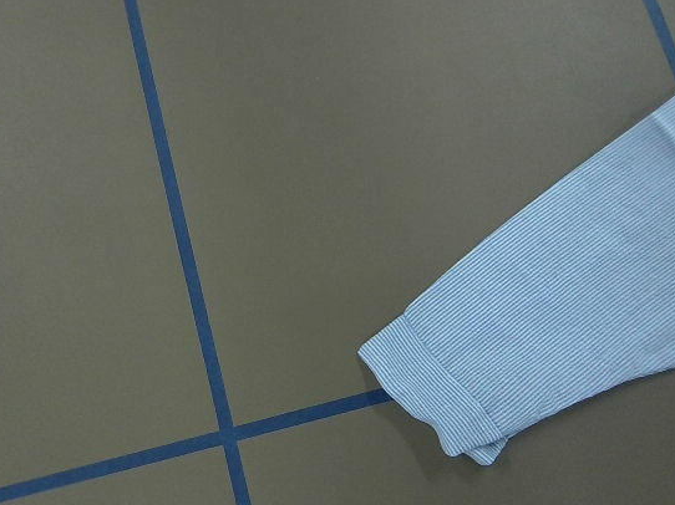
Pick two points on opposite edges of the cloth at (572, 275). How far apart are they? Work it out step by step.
Actual size ~ 14.3 cm
Edges: (524, 209), (645, 374)
Size in pixels = sqrt((645 - 524)**2 + (374 - 209)**2) = 205 px
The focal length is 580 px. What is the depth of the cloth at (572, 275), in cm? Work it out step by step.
Distance from the camera = focal length * actual size / size in pixels = 580 * 14.3 / 205 = 40.5 cm
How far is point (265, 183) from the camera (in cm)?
44.2
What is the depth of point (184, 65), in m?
0.459
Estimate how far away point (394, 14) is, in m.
0.461
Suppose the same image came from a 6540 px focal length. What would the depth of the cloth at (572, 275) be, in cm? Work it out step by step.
Distance from the camera = focal length * actual size / size in pixels = 6540 * 14.3 / 205 = 456.2 cm
